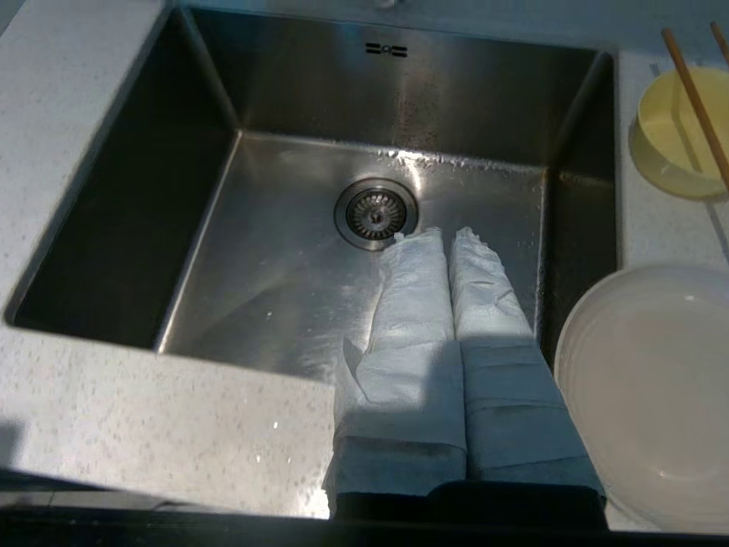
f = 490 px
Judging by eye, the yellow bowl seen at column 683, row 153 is 37.5 centimeters from the camera.
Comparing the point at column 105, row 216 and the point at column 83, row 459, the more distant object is the point at column 105, row 216.
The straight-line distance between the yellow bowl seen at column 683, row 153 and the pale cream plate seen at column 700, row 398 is 19.1 centimeters.
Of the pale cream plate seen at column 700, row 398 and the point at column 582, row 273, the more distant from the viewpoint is the point at column 582, row 273.
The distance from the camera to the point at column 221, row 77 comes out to 65.9 centimeters.
